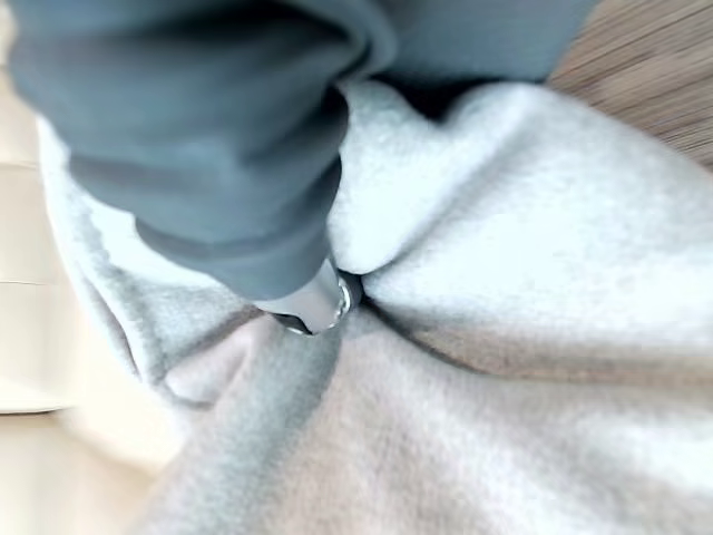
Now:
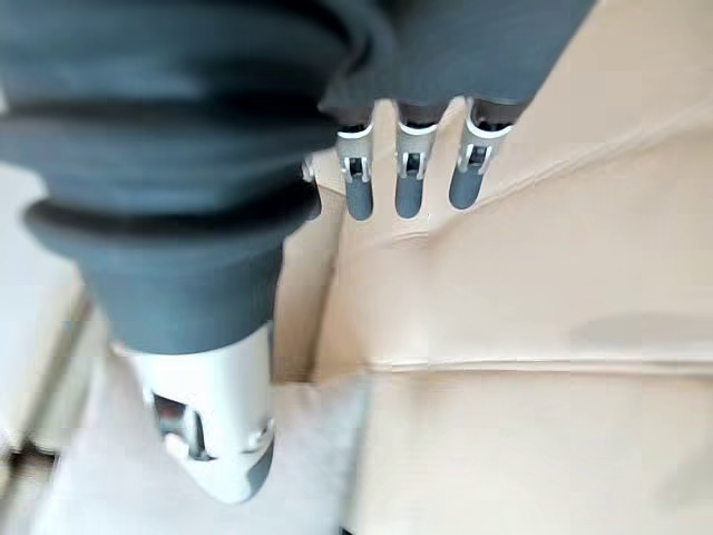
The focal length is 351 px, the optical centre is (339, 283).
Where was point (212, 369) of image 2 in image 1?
on the gripper
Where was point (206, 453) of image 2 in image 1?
on the gripper
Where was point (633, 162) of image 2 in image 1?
out of view
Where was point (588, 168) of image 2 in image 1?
out of view
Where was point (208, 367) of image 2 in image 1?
on the gripper
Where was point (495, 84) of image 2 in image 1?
moved
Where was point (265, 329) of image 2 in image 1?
on the gripper
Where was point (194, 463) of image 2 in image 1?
on the gripper
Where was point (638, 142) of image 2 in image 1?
out of view
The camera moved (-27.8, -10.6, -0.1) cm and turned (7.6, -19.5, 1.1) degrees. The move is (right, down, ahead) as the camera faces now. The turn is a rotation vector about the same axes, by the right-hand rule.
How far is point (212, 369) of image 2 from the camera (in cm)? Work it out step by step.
In image 1: it moves with the camera, so can't triangulate
Estimated depth ≈ 7.1 cm
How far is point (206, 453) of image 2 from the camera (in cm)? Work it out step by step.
In image 1: it moves with the camera, so can't triangulate
Estimated depth ≈ 8.8 cm
